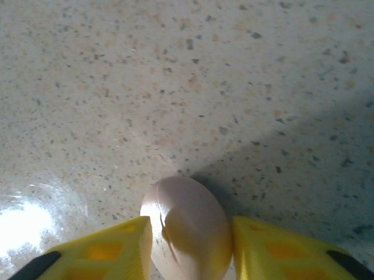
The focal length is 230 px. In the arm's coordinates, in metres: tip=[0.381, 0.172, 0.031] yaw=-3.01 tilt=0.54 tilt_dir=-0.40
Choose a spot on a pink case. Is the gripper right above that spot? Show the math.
Pink case: pixel (187, 227)
Spot straight below the gripper: (191, 227)
Offset right in the image ≈ 0.003 m
Offset up in the image ≈ 0.004 m
Image right, in the arm's axes = (cos(yaw), sin(yaw)) = (cos(-3.01), sin(-3.01)) = (-0.991, -0.131)
Image up, in the arm's axes = (-sin(yaw), cos(yaw)) = (0.131, -0.991)
Move = offset right × image right + offset up × image up = 0.003 × (-0.991, -0.131) + 0.004 × (0.131, -0.991) = (-0.002, -0.004) m
Target = tip + move = (0.381, 0.172) + (-0.002, -0.004) = (0.379, 0.168) m
Distance to move = √((-0.002)² + (-0.004)²) = 0.004 m
Lined up (within 0.02 m)? 0.004 < 0.02, so yes
